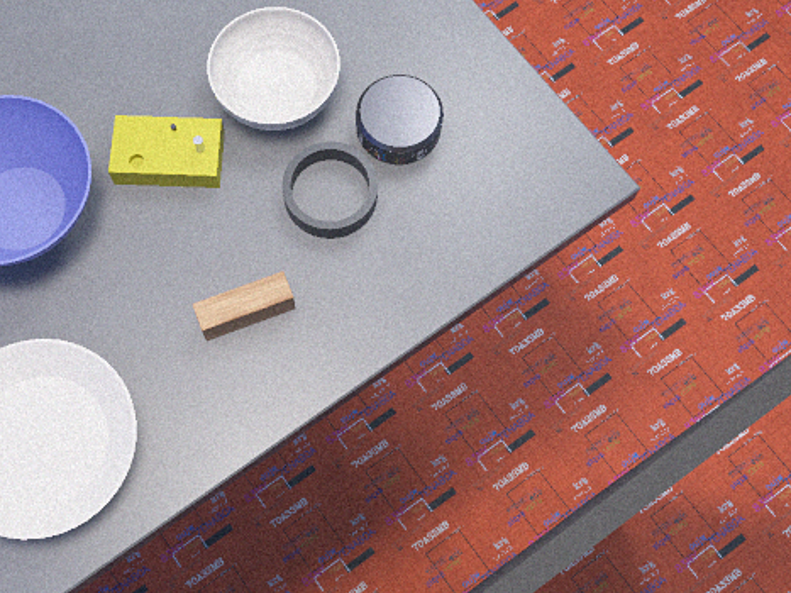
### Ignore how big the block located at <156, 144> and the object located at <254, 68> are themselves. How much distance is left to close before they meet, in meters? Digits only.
0.009

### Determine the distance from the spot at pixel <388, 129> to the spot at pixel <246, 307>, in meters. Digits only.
0.224

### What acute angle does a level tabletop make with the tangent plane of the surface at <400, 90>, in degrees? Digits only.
0

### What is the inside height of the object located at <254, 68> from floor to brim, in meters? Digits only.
0.039

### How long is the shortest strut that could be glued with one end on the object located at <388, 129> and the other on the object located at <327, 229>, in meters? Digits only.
0.011

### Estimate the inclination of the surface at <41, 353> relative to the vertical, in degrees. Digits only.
52

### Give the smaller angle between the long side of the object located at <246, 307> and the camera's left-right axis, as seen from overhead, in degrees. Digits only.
22

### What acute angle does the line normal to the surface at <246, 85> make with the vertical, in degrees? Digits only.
2

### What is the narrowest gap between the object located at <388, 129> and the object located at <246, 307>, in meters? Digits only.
0.155

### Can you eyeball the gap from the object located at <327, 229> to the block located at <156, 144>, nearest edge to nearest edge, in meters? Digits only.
0.064

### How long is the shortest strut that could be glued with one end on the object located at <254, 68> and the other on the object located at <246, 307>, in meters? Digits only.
0.145

